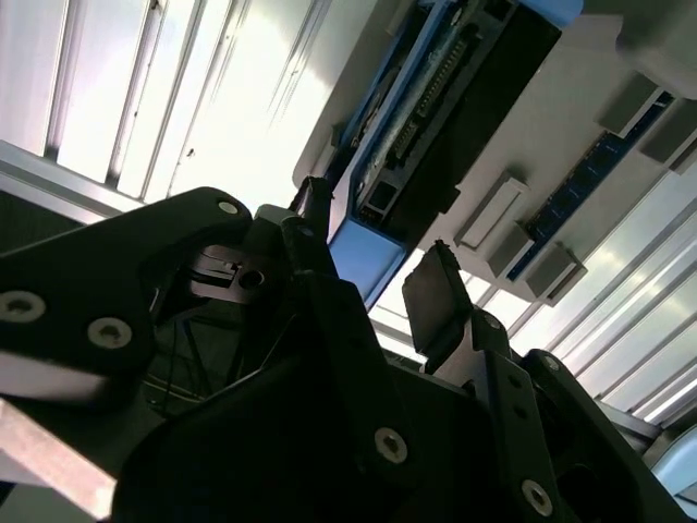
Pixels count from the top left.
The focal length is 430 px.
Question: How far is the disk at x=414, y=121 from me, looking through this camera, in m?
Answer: about 0.115 m

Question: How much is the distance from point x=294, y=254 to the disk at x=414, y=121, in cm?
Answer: about 4.9 cm

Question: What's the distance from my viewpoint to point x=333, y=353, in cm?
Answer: about 7.4 cm

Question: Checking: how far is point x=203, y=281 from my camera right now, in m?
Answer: about 0.099 m

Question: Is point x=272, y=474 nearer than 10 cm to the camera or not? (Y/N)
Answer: Y

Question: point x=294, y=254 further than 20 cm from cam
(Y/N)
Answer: N

